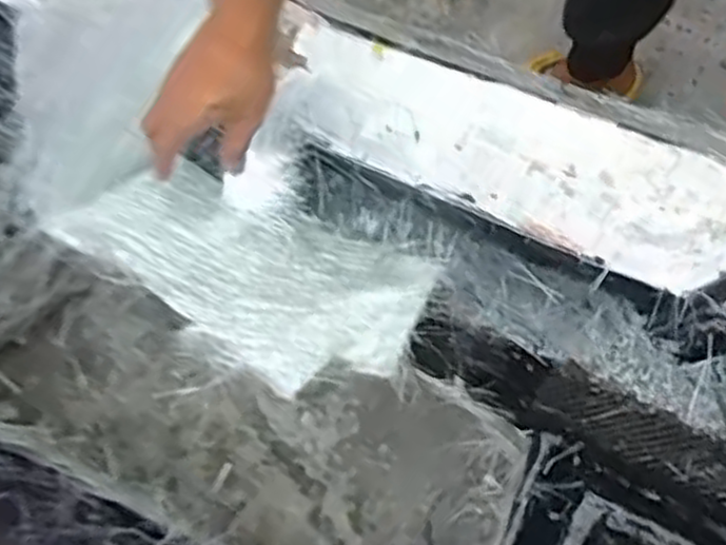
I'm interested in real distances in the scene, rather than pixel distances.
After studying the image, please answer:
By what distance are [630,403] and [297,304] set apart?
0.896ft

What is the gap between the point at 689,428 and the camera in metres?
0.608

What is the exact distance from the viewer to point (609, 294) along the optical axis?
2.072 feet

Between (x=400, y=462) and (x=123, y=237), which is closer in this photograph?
(x=123, y=237)

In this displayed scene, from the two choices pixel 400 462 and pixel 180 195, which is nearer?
pixel 180 195

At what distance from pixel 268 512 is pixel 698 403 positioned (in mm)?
474

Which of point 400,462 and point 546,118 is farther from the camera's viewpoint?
point 400,462

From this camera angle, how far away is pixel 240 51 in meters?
0.504

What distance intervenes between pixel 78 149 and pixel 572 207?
1.278 feet

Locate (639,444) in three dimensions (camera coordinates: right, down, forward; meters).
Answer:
(0.216, 0.131, 0.613)

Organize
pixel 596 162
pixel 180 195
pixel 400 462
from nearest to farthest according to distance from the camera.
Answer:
pixel 596 162 < pixel 180 195 < pixel 400 462

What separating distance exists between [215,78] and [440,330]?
0.924 ft

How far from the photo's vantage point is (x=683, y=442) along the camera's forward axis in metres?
0.605

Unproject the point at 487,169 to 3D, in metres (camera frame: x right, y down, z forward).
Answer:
(0.102, -0.084, 0.625)

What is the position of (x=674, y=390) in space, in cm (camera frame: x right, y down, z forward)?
(24.8, 9.2, 61.7)

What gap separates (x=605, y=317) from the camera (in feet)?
2.078

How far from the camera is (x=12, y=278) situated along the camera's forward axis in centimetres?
83.9

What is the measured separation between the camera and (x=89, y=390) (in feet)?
3.106

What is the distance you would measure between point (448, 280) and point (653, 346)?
0.176 m

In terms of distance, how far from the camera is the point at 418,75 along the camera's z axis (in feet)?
2.130

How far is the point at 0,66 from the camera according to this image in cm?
75.7

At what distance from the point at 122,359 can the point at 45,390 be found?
87 mm

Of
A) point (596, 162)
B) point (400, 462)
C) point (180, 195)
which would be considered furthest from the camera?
point (400, 462)
